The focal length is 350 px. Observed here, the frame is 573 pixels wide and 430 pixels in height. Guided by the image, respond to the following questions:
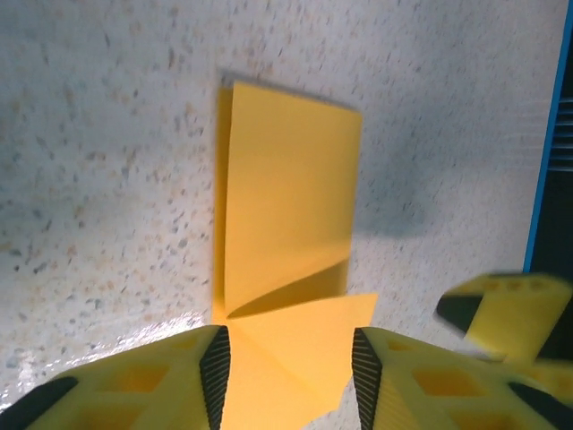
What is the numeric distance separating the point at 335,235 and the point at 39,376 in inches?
5.91

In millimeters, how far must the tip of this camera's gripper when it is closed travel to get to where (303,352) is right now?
118

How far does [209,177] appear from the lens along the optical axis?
0.473ft

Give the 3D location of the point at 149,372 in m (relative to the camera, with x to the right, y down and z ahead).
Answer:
(-0.028, 0.032, 0.070)

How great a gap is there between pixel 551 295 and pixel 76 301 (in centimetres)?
21.2

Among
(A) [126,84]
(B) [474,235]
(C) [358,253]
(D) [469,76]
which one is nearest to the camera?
(A) [126,84]

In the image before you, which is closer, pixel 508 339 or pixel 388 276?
pixel 508 339

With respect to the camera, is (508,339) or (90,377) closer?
(90,377)

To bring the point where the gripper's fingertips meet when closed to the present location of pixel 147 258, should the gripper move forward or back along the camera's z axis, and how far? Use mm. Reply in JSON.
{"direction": "forward", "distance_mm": 38}

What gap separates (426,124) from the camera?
0.859ft

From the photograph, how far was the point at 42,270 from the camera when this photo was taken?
10.9 cm

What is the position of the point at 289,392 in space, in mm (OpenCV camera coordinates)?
(2, 101, 197)

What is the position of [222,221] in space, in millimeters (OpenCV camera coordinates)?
(-28, 3, 152)

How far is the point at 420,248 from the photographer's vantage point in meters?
0.285

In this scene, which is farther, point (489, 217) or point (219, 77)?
point (489, 217)

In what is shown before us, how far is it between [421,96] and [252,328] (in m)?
0.198

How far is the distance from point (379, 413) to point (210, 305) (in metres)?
0.096

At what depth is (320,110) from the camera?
7.17 inches

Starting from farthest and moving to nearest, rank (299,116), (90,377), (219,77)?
(299,116)
(219,77)
(90,377)

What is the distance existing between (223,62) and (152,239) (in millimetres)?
76

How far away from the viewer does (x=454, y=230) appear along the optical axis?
0.329 metres

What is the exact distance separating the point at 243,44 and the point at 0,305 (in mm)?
127

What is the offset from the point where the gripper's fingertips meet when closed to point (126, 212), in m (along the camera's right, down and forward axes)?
(-0.058, -0.035, 0.031)

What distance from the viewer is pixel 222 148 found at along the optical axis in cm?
14.6

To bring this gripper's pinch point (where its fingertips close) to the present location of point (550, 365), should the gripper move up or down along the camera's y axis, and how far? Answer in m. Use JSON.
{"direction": "down", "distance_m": 0.025}

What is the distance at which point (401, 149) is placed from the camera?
0.243m

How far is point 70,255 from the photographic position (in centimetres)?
11.4
